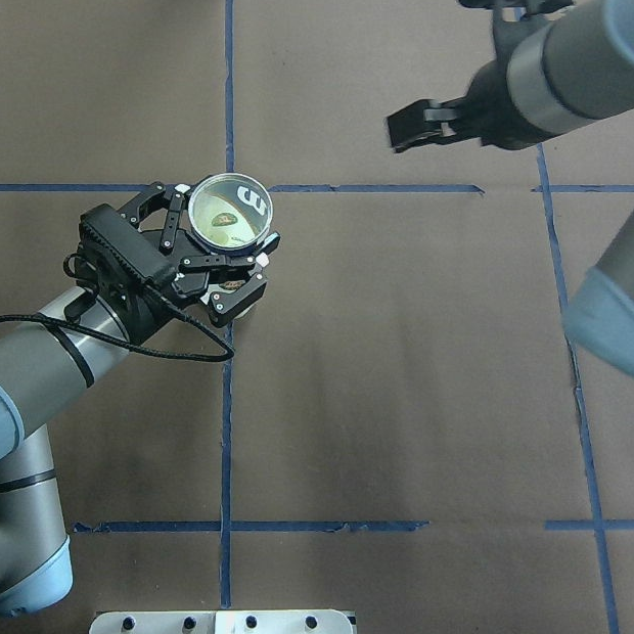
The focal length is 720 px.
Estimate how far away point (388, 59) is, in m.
0.971
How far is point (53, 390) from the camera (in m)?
0.552
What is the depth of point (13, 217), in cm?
88.3
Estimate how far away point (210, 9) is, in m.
0.991
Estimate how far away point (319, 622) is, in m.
0.709
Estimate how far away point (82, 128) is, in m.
0.930
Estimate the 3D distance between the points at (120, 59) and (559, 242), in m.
0.614
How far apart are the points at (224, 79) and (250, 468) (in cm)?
50.4
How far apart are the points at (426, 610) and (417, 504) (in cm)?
10.3
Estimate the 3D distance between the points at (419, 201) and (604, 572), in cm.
45.4
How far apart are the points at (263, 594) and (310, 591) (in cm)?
4.8
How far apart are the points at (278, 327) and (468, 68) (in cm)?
45.4
